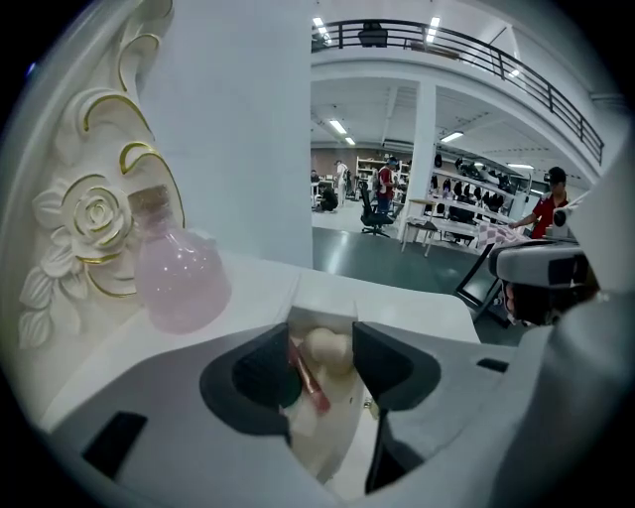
Locate a round pink corked bottle with one point. Answer: x=181, y=279
Depth estimate for the spot at pixel x=196, y=331, please. Give it in centimetres. Answer: Close to 8.9 cm.
